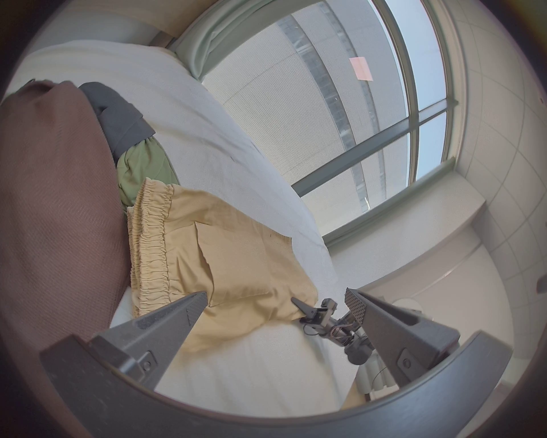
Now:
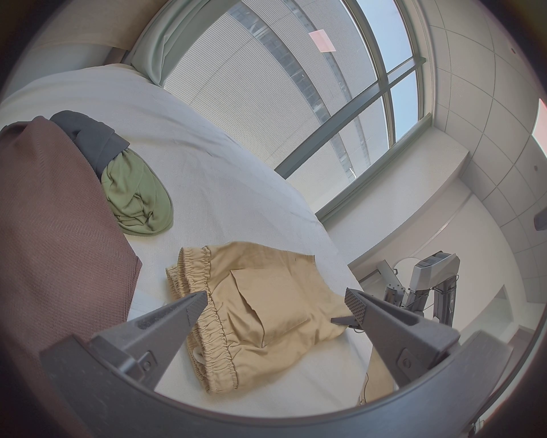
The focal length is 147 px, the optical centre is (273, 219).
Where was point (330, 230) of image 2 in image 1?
[333, 255]
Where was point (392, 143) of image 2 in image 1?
[411, 181]
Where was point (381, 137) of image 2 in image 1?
[401, 173]
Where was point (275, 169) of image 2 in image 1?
[292, 185]
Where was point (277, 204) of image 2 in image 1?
[287, 221]
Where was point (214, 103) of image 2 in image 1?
[246, 109]
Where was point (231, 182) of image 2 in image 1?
[247, 192]
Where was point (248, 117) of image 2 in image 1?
[276, 130]
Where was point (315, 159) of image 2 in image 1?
[333, 183]
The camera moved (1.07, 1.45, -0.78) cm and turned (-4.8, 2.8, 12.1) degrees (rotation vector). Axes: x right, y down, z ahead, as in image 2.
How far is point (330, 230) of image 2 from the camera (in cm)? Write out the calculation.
Match in image 1: (333, 255)
Lens distortion: small
Without the rotation = (333, 255) rotated by (4.8, -2.8, -12.1) degrees = (329, 230)
Disparity in x = 329 − 330 = -1 px, too small to triangulate
Estimated depth ≈ 205.7 cm
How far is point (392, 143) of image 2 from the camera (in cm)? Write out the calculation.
Match in image 1: (411, 181)
Lens distortion: too large to triangulate
Estimated depth ≈ 172.5 cm
